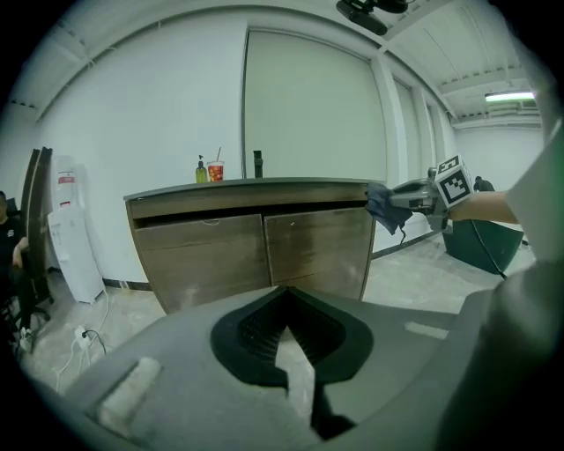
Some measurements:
[request] What's the camera depth reading for point <169, 200>? Roughly is fine.
[reply] 26cm
[request] From the camera, how far is point <256, 111>? Roughly is fine.
[reply] 86cm
[request] Estimate the camera's range to point <393, 180>. Roughly is fine.
[reply] 115cm
